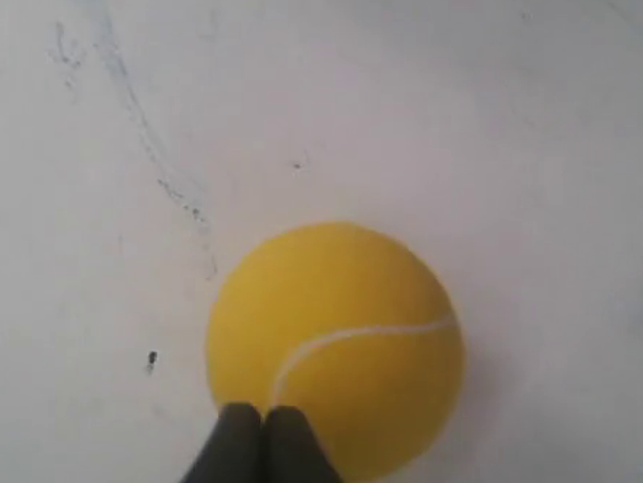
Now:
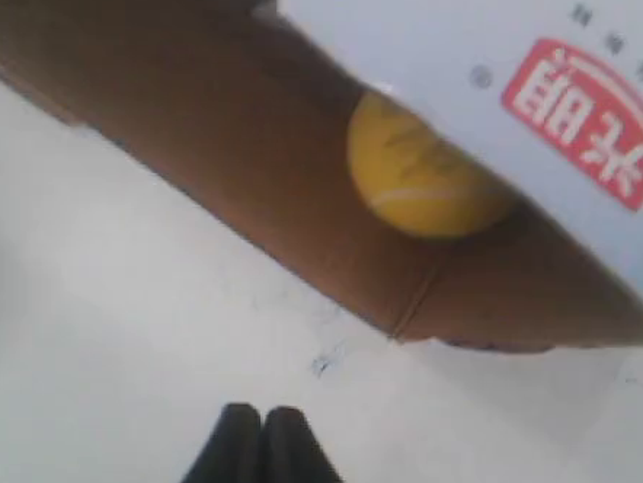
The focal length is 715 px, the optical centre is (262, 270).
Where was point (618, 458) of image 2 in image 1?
out of view
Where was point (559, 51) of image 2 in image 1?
out of view
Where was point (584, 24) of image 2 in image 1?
out of view
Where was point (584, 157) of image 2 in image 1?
out of view
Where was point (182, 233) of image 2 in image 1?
out of view
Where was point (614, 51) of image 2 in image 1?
out of view
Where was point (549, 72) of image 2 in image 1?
out of view
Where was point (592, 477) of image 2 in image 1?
out of view
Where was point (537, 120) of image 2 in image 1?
out of view
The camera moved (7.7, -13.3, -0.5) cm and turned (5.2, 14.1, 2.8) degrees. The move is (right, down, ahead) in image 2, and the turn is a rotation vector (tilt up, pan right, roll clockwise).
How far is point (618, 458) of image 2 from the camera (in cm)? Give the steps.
Match in image 1: out of view, so can't triangulate
Depth ≈ 26.4 cm
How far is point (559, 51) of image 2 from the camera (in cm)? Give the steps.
Match in image 1: out of view, so can't triangulate
Depth ≈ 11.5 cm
